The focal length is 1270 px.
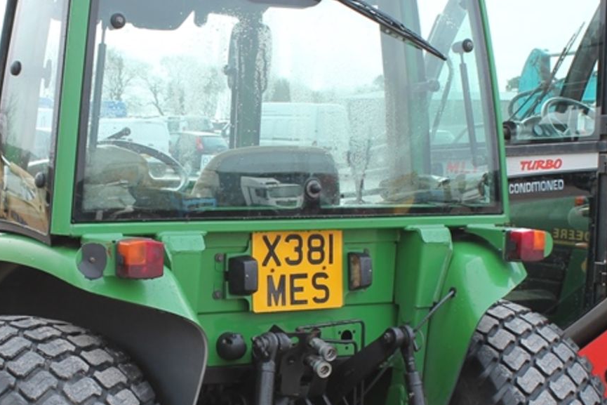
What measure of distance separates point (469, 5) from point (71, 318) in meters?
1.55

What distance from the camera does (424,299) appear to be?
3.63 m

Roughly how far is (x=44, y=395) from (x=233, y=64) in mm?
1097

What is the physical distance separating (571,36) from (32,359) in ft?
10.5

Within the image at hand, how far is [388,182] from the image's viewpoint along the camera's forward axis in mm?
3727

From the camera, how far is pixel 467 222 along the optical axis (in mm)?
3809

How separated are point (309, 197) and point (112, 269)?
689 mm

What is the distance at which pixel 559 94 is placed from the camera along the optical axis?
5485 millimetres

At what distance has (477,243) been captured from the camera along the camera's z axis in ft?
12.5

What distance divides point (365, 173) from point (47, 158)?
95 centimetres

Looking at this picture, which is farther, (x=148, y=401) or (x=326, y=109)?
(x=326, y=109)

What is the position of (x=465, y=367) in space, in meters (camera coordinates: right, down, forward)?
(0.47, 0.48, 3.70)

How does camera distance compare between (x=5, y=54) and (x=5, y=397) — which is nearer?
(x=5, y=397)

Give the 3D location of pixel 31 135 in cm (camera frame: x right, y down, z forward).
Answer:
(-72, -18, 334)

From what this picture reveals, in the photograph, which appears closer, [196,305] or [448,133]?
[196,305]

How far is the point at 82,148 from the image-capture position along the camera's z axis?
3200 millimetres

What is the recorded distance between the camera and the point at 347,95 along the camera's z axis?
3.70 meters

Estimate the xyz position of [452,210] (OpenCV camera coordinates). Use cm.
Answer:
(44, 3, 382)

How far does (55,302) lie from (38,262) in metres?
0.41

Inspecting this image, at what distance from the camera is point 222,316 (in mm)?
3346

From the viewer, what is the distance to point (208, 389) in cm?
357
